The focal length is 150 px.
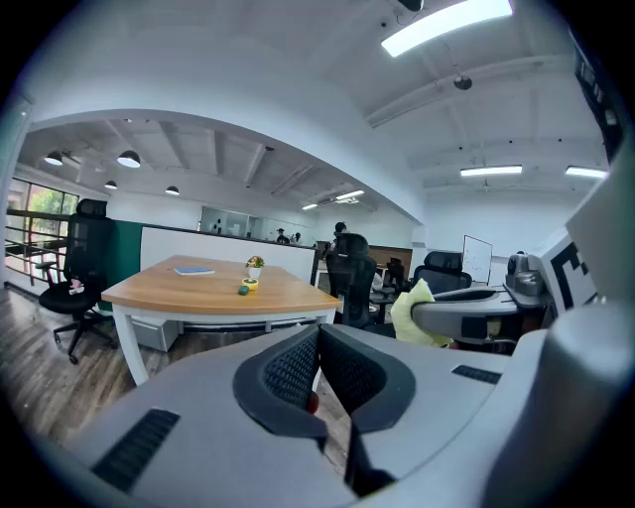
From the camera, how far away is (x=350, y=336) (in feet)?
0.294

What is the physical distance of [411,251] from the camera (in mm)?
4167

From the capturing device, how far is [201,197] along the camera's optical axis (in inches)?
183.48

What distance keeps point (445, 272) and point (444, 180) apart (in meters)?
3.829

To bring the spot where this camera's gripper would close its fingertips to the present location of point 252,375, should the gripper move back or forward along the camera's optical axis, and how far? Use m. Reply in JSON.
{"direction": "back", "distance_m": 0.057}

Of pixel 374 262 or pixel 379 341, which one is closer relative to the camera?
pixel 379 341

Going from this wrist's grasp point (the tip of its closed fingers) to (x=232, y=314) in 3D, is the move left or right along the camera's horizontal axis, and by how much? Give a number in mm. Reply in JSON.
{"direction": "left", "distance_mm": 319}

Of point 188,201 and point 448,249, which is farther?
point 188,201

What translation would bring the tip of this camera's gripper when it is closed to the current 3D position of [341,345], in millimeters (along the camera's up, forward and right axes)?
(-4, -26, 7)

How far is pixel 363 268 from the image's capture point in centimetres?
115.6

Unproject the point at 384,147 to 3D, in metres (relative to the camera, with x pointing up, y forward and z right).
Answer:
(2.178, 2.581, 1.387)

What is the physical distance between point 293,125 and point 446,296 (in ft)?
7.412

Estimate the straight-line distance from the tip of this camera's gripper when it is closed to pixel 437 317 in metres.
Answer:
0.106

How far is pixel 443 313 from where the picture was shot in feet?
0.360

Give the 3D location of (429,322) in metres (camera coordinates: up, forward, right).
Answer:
(-0.070, 0.120, 0.110)

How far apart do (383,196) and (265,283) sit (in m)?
2.763

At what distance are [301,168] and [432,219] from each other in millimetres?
4309

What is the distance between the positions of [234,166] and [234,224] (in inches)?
87.87

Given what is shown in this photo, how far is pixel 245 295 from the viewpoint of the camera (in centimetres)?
62.2

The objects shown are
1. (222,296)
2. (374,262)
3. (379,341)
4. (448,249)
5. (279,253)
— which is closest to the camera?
(379,341)

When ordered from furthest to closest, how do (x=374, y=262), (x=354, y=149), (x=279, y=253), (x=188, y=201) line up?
(x=188, y=201) > (x=354, y=149) > (x=279, y=253) > (x=374, y=262)

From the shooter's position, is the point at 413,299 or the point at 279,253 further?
the point at 279,253

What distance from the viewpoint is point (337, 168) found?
2.017 meters

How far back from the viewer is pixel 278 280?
1004 millimetres

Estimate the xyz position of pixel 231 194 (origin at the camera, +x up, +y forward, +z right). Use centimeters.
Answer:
(224.5, 518.2, -332.1)

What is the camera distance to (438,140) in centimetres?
211.9

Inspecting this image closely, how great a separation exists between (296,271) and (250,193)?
5.175 meters
